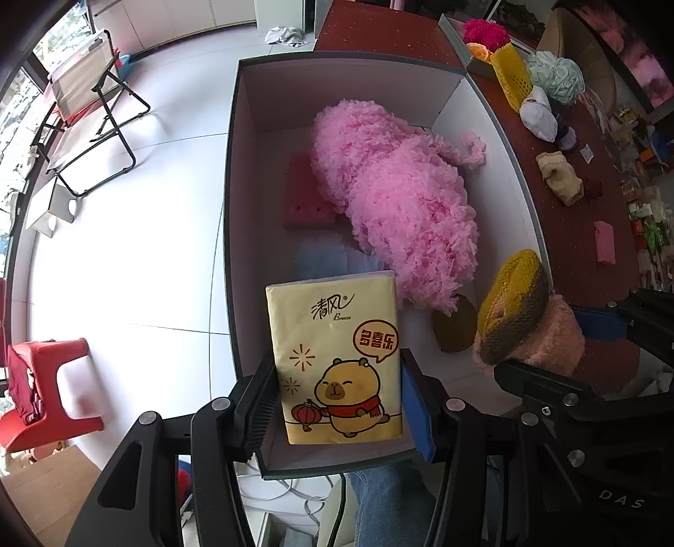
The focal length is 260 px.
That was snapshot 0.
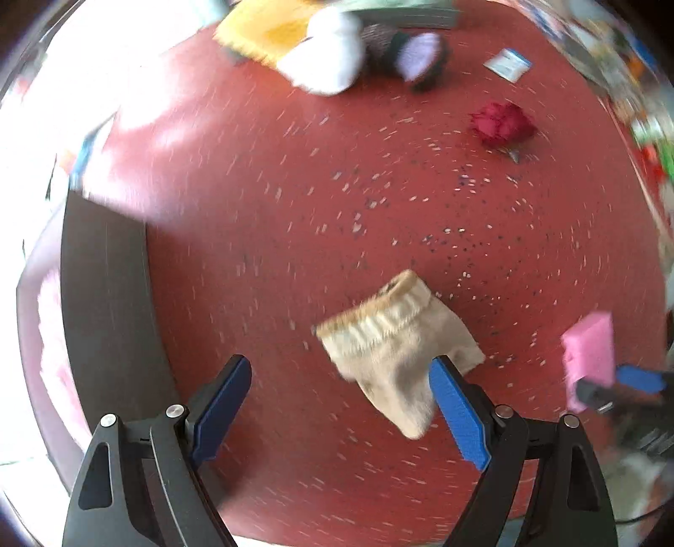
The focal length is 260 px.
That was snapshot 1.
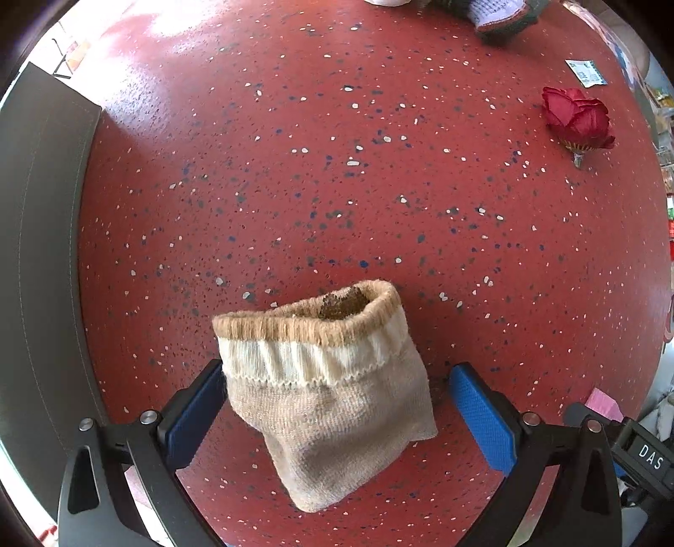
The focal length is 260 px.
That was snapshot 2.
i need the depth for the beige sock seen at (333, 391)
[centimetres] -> 7.9
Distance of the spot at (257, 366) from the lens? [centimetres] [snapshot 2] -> 7.9
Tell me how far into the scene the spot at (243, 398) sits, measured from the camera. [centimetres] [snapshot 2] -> 8.0
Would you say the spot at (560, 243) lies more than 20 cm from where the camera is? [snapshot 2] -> Nope.
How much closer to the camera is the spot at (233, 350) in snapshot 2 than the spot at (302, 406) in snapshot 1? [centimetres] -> 4.7
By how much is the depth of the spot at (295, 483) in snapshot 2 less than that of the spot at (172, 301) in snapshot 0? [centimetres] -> 58.1
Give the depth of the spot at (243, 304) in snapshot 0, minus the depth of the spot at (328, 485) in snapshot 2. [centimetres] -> 4.2
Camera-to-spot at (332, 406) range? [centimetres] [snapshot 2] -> 7.8
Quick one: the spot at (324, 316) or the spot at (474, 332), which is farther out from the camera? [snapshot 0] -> spot at (474, 332)
